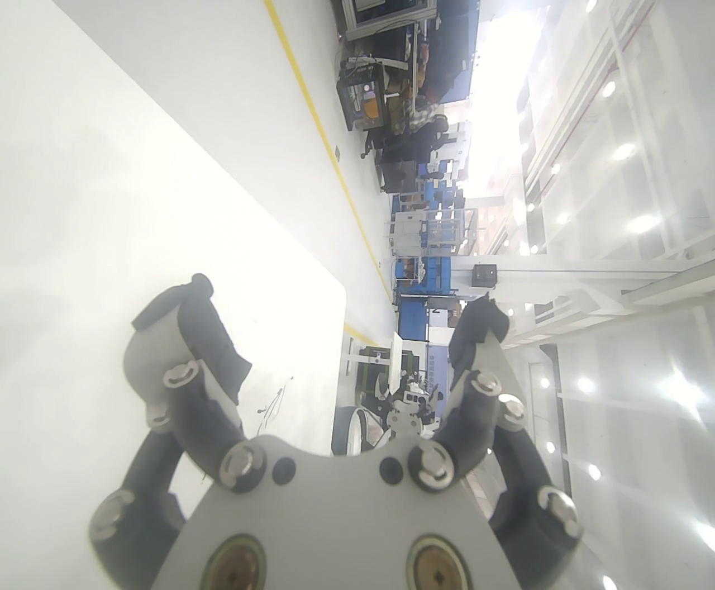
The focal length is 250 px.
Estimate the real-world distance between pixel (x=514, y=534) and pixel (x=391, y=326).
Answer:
5.68 m
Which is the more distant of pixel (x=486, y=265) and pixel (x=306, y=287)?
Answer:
pixel (x=486, y=265)
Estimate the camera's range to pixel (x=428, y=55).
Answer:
2.67 m
